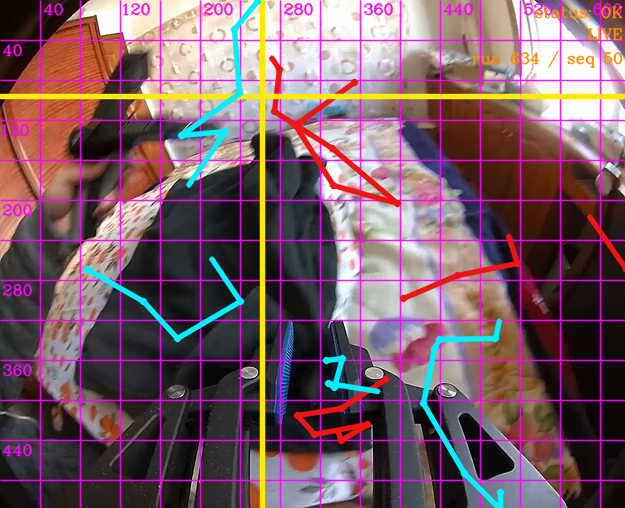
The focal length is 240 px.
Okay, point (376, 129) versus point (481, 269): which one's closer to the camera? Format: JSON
{"answer": "point (481, 269)"}
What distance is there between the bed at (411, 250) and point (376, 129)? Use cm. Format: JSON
{"answer_cm": 84.9}
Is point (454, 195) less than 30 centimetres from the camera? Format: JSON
{"answer": false}
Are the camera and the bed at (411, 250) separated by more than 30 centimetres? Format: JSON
{"answer": true}
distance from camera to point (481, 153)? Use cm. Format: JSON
{"answer_cm": 100.5}
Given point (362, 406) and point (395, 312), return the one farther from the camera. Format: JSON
{"answer": "point (395, 312)"}
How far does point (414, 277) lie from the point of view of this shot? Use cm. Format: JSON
{"answer_cm": 46.7}
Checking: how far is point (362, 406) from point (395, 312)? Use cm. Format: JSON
{"answer_cm": 39.1}
